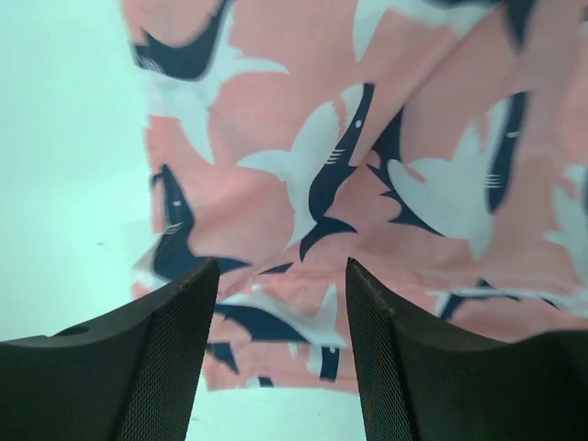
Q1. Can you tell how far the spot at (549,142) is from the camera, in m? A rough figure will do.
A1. Somewhere near 0.23 m.

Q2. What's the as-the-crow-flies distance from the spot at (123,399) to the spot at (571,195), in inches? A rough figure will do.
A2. Close to 11 in.

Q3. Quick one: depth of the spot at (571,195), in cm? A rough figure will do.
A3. Estimated at 23 cm.

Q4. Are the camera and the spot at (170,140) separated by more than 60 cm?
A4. nope

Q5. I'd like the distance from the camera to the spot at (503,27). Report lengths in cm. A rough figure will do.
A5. 20 cm.

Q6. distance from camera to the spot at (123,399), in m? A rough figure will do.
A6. Looks like 0.07 m.

